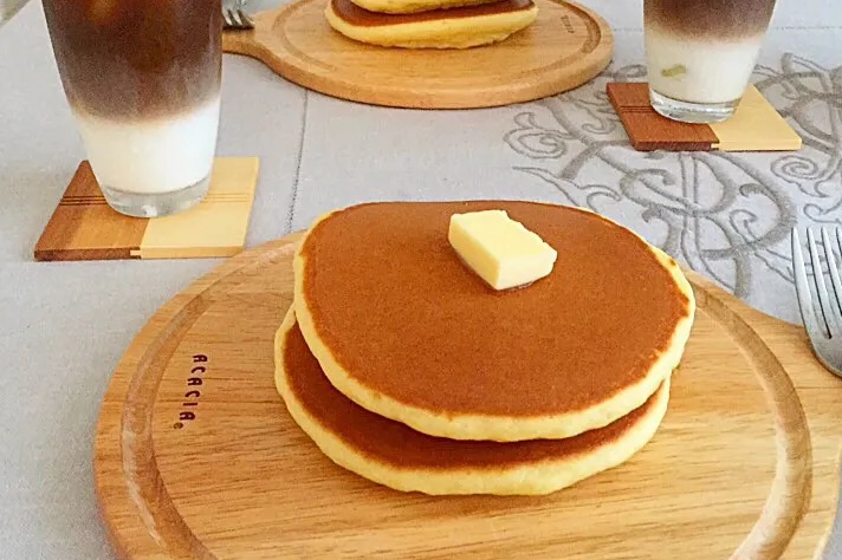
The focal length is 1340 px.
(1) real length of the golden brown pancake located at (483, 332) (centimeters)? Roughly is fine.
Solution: 14 cm
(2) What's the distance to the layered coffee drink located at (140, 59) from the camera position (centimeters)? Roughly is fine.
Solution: 57 cm
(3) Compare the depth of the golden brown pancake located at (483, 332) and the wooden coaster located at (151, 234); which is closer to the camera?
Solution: The golden brown pancake
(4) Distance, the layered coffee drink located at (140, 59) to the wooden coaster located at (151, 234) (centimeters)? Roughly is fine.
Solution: 8 cm
